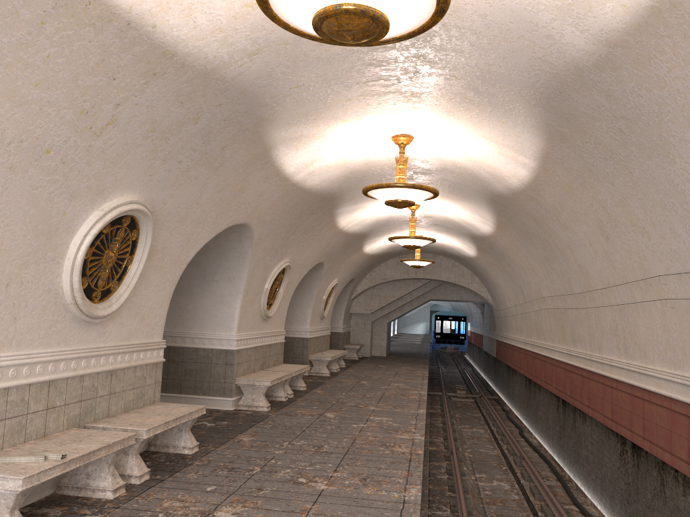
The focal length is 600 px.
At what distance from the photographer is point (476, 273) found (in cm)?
2087

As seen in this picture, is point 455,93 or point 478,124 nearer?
point 455,93

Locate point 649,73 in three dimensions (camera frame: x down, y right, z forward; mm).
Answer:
(-1252, 2051, 4029)

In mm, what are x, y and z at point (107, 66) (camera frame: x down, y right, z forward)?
(-1329, -1641, 4128)

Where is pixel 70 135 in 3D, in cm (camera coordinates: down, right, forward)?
(-90, -200, 435)

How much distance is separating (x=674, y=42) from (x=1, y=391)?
17.0 feet

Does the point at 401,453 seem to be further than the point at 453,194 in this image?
No

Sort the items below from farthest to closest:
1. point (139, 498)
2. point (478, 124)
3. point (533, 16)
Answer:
point (478, 124) > point (139, 498) > point (533, 16)

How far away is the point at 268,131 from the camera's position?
6.57 m

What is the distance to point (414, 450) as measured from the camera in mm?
7410

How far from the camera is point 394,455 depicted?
7.11 metres

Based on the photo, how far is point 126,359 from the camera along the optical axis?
6.30 m

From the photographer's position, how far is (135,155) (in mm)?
5179

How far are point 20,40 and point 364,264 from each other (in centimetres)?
1652

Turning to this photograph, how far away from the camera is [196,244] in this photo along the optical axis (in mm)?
7386

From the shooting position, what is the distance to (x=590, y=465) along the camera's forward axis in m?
9.25

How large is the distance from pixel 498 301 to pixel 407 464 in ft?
45.0

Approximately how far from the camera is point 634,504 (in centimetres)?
726

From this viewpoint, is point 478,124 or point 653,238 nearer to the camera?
point 653,238

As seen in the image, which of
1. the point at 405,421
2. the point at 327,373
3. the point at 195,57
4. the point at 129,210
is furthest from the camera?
the point at 327,373

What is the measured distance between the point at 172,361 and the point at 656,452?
7.17 metres

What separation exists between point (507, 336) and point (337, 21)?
16988 mm

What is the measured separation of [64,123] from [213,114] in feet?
5.23
